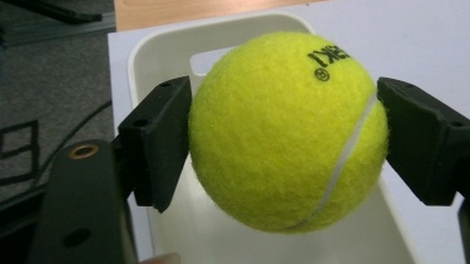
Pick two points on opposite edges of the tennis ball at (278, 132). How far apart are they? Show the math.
Real size ≈ 6.6 cm
Opposite edges: (189, 132), (386, 132)
Size in pixels = 386 - 189 = 197 px
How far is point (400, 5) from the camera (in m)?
0.304
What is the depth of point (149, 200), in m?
0.079
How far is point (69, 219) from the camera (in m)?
0.052
